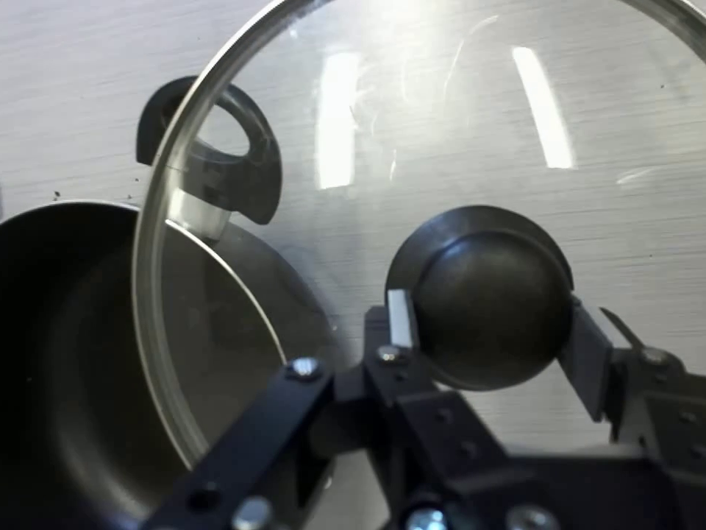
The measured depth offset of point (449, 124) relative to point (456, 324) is seven inches.
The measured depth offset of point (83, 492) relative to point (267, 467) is twelve inches.
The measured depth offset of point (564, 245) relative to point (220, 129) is four inches.
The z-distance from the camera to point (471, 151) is thirteen inches.
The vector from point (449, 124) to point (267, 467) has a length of eleven inches.
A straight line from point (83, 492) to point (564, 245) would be fourteen inches long.
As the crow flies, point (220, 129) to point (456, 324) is five inches.
